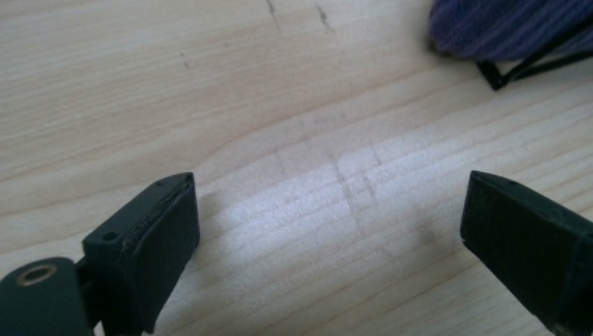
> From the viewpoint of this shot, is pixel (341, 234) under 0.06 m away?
No
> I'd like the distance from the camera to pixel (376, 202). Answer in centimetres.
10.7 cm.
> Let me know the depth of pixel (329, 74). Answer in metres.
Somewhere near 0.124 m.
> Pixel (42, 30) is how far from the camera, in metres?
Roughly 0.127 m from the viewpoint.
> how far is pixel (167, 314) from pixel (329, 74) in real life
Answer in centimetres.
Looks like 10.4 cm.
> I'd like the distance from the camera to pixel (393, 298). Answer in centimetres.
Close to 9.6 cm.
